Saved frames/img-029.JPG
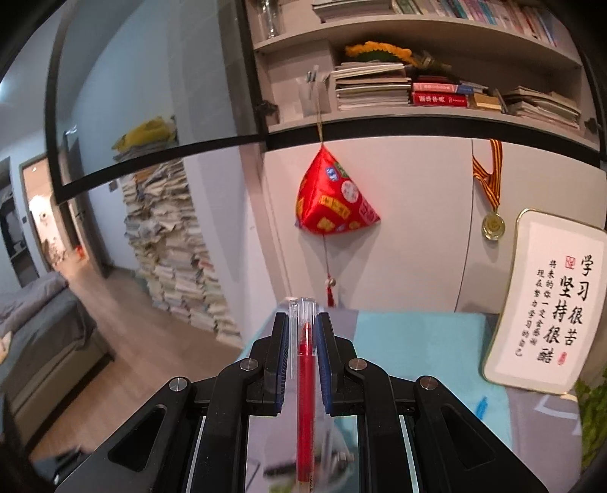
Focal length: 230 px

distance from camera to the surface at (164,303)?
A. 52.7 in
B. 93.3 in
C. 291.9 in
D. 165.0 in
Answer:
A
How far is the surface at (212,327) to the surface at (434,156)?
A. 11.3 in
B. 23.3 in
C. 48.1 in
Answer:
C
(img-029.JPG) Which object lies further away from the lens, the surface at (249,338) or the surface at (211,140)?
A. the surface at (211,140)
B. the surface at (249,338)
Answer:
B
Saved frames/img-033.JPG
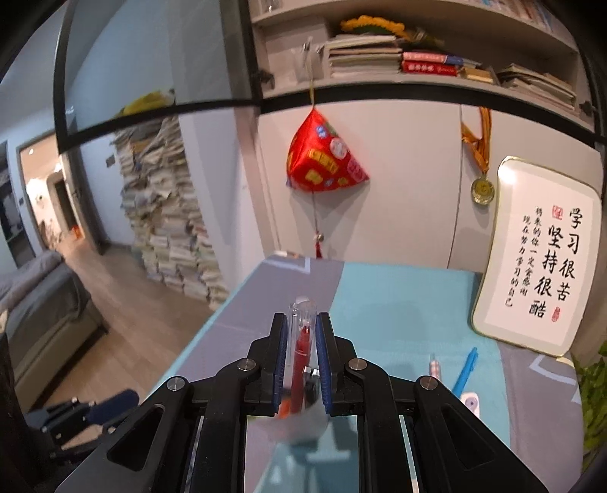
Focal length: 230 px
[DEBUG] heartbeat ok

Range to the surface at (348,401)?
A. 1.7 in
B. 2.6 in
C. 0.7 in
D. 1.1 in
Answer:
B
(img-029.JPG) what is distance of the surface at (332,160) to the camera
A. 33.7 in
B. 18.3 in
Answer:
B
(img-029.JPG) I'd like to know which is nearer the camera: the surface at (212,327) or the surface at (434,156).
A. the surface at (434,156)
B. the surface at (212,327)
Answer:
A
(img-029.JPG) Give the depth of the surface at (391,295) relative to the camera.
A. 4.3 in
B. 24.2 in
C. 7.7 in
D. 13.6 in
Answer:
B
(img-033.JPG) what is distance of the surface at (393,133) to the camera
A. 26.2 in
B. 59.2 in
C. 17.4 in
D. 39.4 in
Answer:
C
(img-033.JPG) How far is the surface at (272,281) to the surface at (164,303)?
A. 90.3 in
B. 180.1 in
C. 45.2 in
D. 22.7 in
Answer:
C
